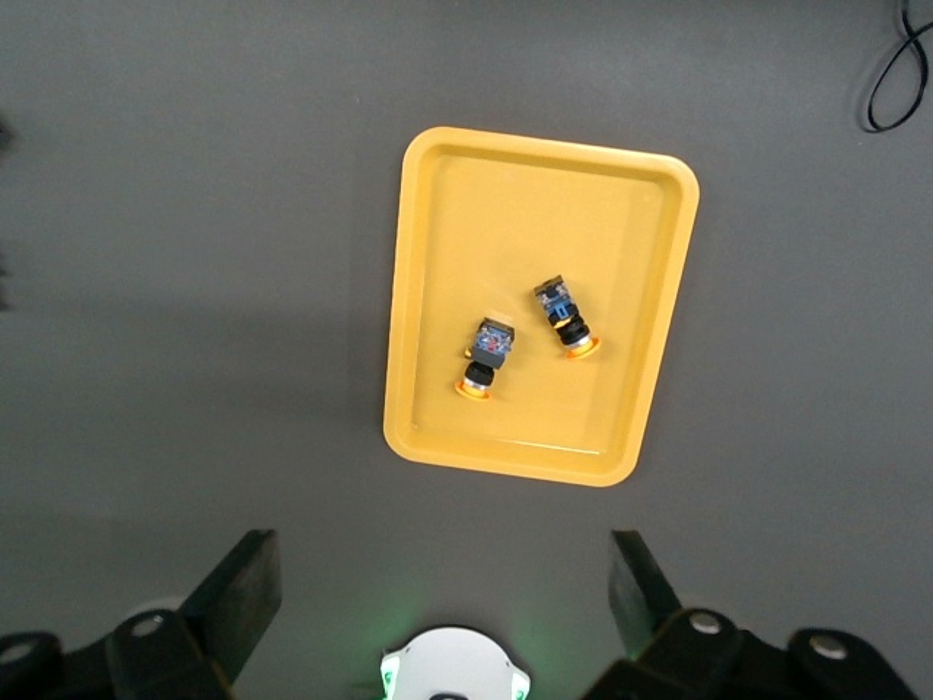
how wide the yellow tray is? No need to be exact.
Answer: 27 cm
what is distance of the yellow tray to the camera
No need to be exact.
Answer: 54 cm
